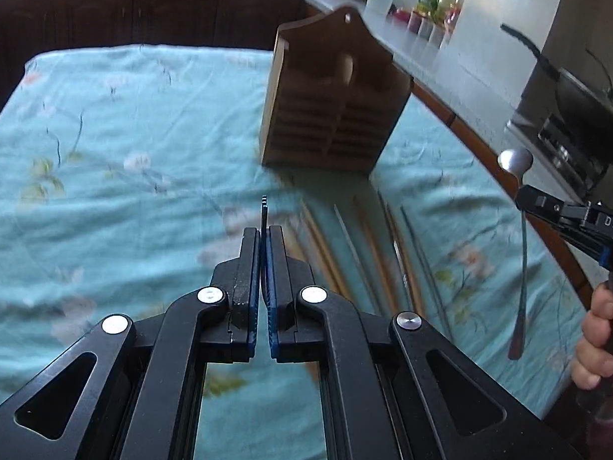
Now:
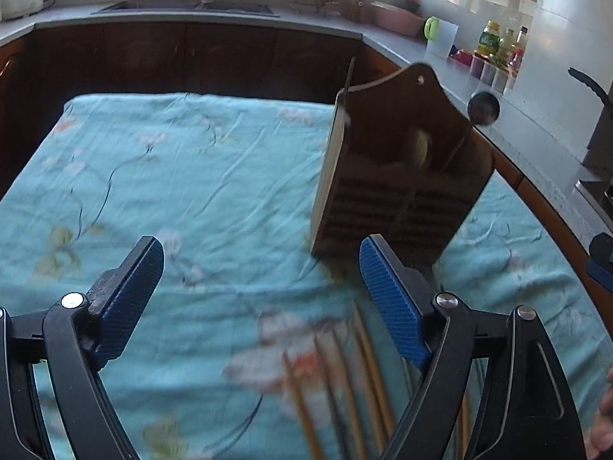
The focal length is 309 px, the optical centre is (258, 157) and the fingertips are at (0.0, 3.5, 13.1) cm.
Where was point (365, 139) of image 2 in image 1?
[301, 61]
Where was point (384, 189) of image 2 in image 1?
[319, 100]
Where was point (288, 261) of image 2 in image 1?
[243, 170]
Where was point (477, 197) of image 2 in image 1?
[400, 111]
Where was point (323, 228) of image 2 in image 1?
[271, 136]
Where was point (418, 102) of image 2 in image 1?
[346, 35]
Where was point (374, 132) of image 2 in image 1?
[309, 57]
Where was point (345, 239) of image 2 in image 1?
[290, 149]
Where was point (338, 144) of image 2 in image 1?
[279, 65]
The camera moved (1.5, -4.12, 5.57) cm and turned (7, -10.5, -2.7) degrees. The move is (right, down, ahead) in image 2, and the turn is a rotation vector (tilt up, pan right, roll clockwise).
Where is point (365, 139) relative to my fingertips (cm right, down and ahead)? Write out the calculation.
Same point in image 1: (301, 61)
Lens distortion: too large to triangulate
Depth by eye ≈ 25.2 cm
Right of the camera ≈ 9.1 cm
Down from the camera ≈ -1.5 cm
Offset = (right, down, depth) - fingertips = (9.1, -1.5, 25.2) - (0.0, 3.5, 13.1) = (9.1, -5.0, 12.1) cm
Between the fingers? no
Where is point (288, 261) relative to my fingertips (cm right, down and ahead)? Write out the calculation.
Same point in image 1: (243, 170)
Lens distortion: too large to triangulate
Depth by eye ≈ 27.3 cm
Right of the camera ≈ 2.7 cm
Down from the camera ≈ 9.7 cm
Offset = (right, down, depth) - fingertips = (2.7, 9.7, 27.3) - (0.0, 3.5, 13.1) = (2.7, 6.2, 14.2) cm
Between the fingers? no
